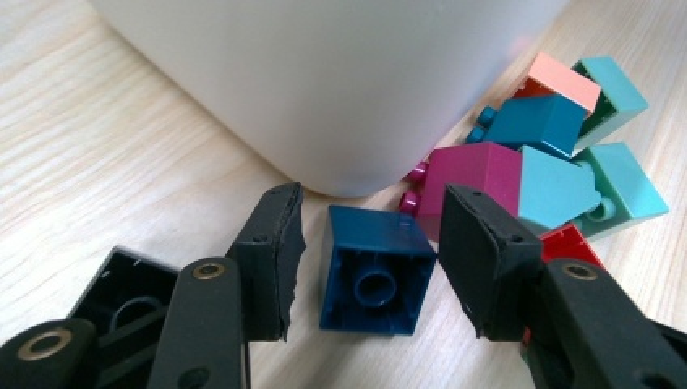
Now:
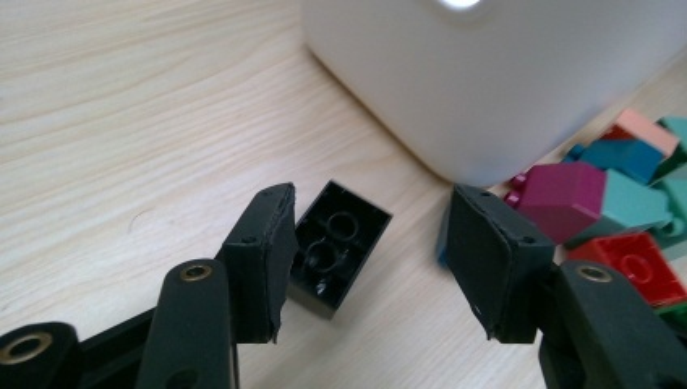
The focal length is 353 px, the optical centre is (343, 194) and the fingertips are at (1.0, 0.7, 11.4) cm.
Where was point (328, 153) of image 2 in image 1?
[149, 178]
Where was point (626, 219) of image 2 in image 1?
[548, 213]
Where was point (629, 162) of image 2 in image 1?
[546, 131]
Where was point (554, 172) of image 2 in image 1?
[459, 158]
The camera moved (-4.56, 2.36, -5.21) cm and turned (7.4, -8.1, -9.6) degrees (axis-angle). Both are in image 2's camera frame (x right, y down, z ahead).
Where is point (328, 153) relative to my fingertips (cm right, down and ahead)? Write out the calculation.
Match in image 1: (149, 178)
Lens distortion: small
Corrected for the turn = (149, 178) rotated by (-7.4, 8.1, 9.6) degrees = (211, 197)
Shift in x = 211 - 328 = -117 px
Pixels from centre = 211 - 343 = -132 px
Depth = (focal length × move right - pixels from centre × move ahead) / shift = (353 × (-4.56) - (-132) × (-5.21)) / (-117) = (-1609.68 - 687.72) / (-117) = -2297.4 / (-117) = 19.6 cm
Right of the camera = (x - centre x) × depth / focal length = (328 - 343) × 19.6 / 353 = -0.8 cm
Down from the camera = (y - centre y) × depth / focal length = (153 - 194) × 19.6 / 353 = -2.3 cm
From the fingertips = (right, down, depth) - fingertips = (-0.8, -2.3, 19.6) - (1.0, 0.7, 11.4) = (-1.8, -3.0, 8.2) cm
If I closed now, would that point be between the fingertips? no
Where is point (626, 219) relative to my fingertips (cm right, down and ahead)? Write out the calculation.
Match in image 1: (548, 213)
Lens distortion: small
Corrected for the turn = (548, 213) rotated by (-7.4, 8.1, 9.6) degrees = (616, 307)
Shift in y = 307 - 219 = 88 px
Pixels from centre = 307 - 194 = 113 px
Depth = (focal length × move down - pixels from centre × move ahead) / shift = (353 × 2.36 - 113 × (-5.21)) / 88 = (833.08 - (-588.73)) / 88 = 1421.81 / 88 = 16.2 cm
Right of the camera ≈ 13.2 cm
Down from the camera ≈ 1.1 cm
From the fingertips = (right, down, depth) - fingertips = (13.2, 1.1, 16.2) - (1.0, 0.7, 11.4) = (12.2, 0.4, 4.8) cm
If I closed now, would that point be between the fingertips? no
